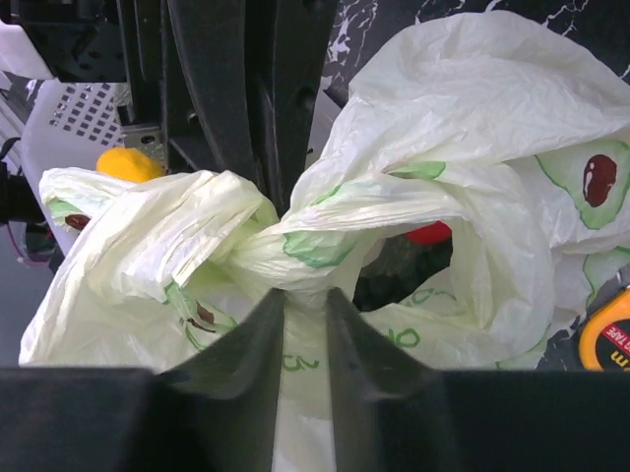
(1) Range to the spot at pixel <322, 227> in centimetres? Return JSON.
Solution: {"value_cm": 13}
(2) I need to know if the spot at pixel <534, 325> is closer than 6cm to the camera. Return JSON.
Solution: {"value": false}
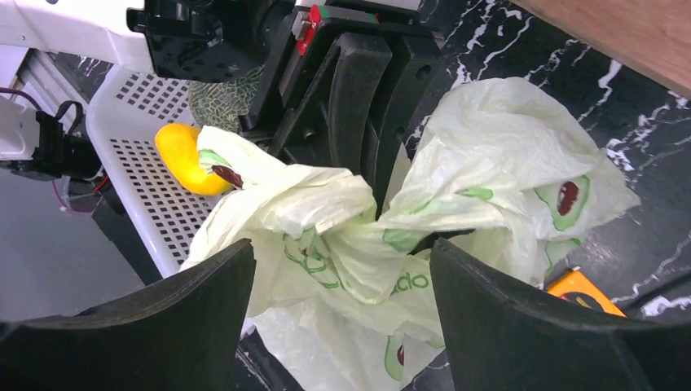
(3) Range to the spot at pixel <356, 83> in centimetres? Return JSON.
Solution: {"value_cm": 15}
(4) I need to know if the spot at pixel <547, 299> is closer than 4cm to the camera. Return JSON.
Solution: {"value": false}
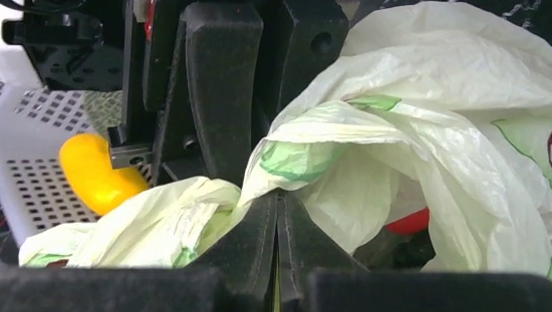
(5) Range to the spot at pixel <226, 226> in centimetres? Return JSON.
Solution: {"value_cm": 13}
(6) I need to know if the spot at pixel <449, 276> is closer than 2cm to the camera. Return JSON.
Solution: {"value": false}
